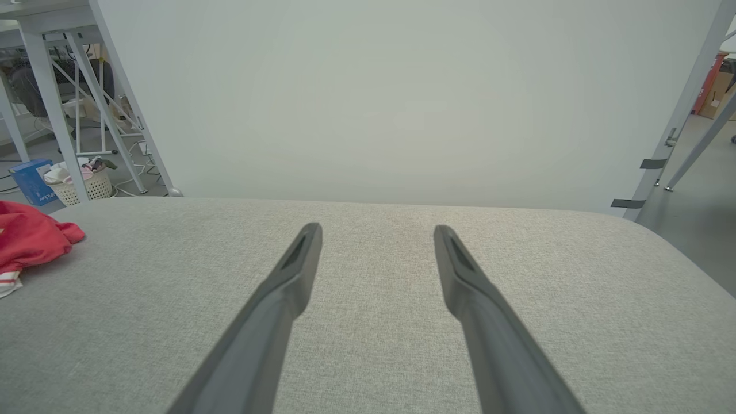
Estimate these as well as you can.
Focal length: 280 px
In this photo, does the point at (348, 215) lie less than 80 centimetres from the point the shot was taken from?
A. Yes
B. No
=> A.
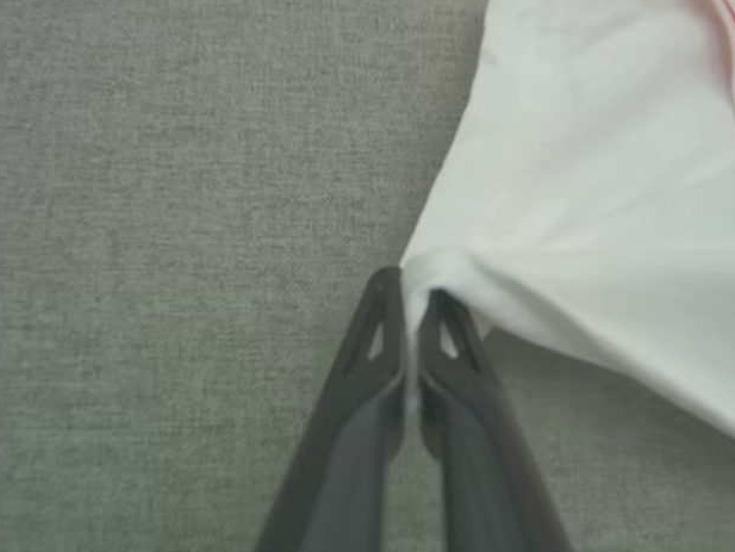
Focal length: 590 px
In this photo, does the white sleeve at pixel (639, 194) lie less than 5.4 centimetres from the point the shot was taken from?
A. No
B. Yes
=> A.
